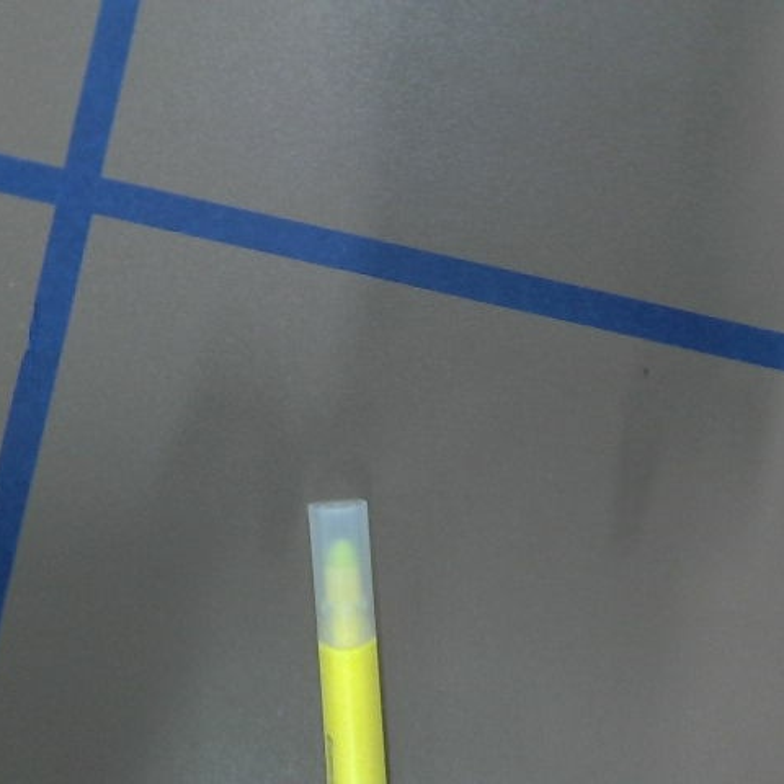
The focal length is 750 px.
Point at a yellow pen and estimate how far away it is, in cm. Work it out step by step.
Pixel: (350, 690)
Opposite edges: (319, 644), (376, 640)
Span in pixels = √((376 − 319)² + (644 − 640)²) = 57 px
Actual span ≈ 1.5 cm
Depth = focal length × actual span ÷ span in pixels = 750 × 1.5 ÷ 57 = 19.7 cm
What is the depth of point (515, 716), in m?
0.209
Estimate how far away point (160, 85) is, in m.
0.203
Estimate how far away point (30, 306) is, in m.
0.203
